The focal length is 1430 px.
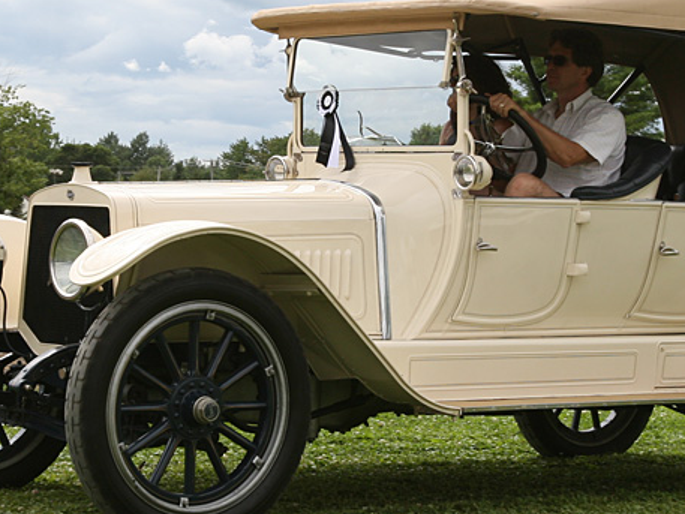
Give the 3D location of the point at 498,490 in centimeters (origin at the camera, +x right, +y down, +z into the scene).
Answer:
(75, 113, 691)

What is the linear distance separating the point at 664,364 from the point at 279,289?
81.3 inches

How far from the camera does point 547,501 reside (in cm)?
665

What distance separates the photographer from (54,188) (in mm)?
6039

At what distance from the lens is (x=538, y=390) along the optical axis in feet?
21.1

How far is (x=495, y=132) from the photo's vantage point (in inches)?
265

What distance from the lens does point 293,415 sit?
5586 mm

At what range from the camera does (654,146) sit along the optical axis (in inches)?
276

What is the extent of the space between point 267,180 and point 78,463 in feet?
7.64

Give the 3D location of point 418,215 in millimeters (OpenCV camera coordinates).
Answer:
(338, -186, 6319)

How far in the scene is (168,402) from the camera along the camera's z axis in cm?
538

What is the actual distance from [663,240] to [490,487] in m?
1.46

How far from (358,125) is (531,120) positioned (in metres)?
0.83

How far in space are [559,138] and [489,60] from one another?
52cm

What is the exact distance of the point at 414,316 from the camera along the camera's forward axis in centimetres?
623

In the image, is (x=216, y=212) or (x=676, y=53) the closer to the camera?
(x=216, y=212)

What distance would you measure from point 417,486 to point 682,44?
2.95 metres

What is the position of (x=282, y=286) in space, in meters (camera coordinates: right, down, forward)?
(-0.25, 0.12, 5.87)

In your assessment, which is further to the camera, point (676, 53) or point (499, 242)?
point (676, 53)

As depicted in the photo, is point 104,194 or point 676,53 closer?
point 104,194

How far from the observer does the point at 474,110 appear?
6.58 m
